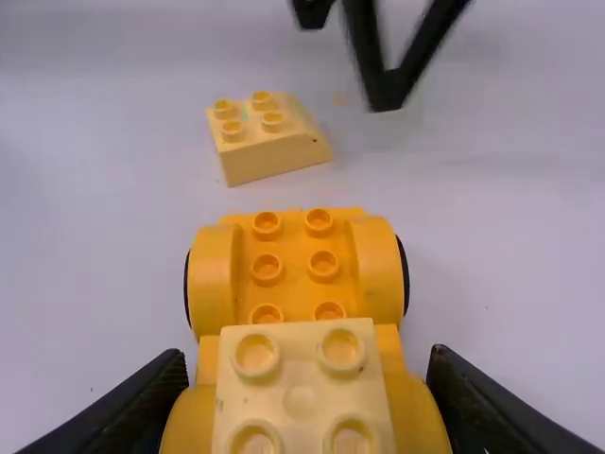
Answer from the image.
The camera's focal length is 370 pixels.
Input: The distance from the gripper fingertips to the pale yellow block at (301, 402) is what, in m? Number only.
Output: 0.028
